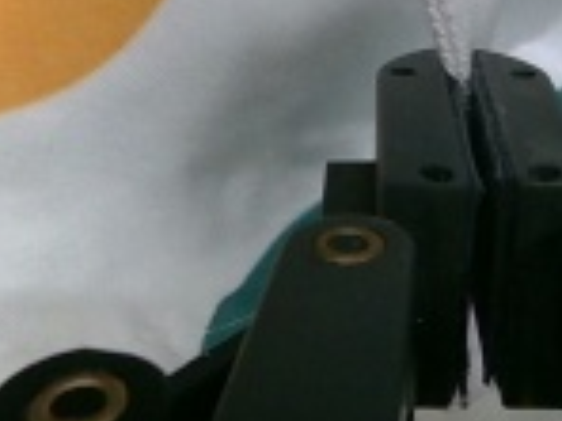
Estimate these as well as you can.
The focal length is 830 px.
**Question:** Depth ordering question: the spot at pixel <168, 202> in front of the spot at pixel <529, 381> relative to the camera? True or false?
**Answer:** false

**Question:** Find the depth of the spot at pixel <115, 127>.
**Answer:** 183 mm

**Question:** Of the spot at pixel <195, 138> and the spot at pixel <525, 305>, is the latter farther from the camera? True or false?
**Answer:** false

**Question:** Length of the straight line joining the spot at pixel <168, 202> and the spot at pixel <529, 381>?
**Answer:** 117 mm

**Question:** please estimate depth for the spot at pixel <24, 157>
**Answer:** 182 mm

